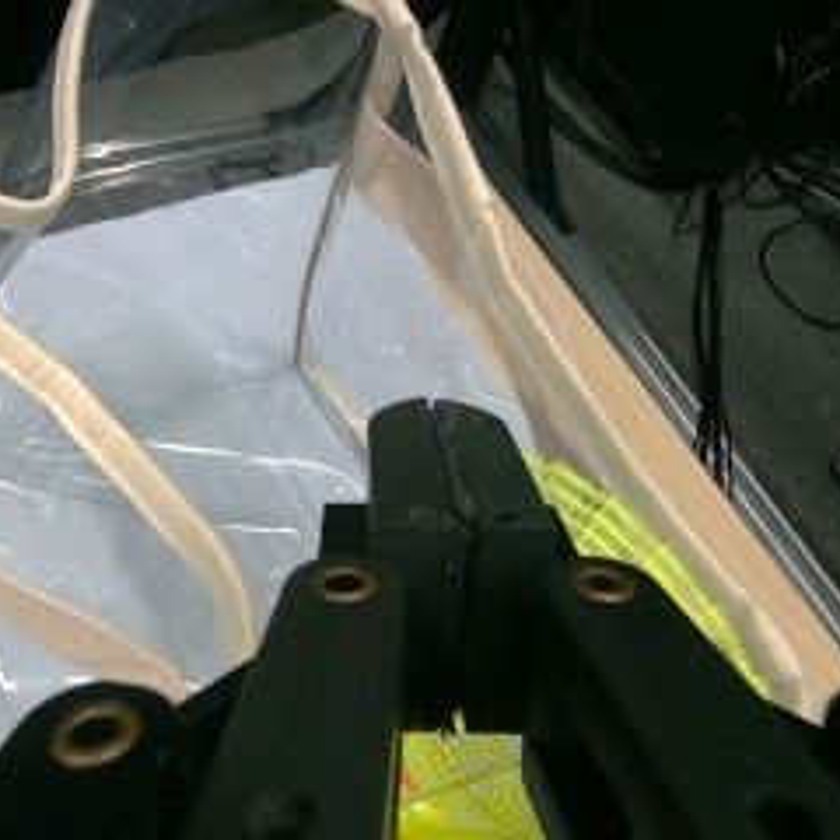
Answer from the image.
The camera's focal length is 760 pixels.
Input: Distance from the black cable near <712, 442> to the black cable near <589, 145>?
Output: 66.4 cm
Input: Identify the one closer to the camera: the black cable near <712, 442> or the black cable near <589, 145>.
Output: The black cable near <712, 442>
